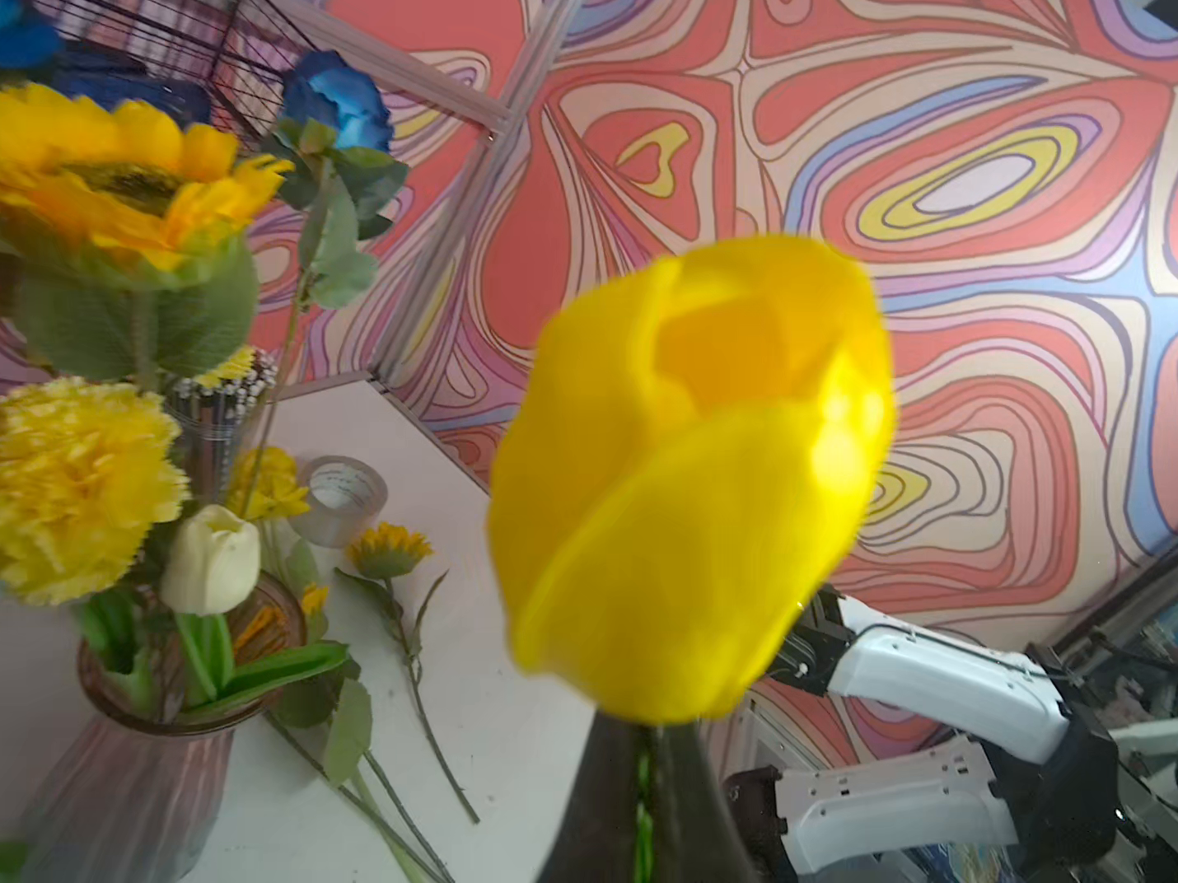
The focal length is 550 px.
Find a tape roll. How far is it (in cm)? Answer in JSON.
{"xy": [338, 497], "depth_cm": 68.5}
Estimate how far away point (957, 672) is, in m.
0.45
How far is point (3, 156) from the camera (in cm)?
15.7
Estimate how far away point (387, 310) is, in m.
0.89
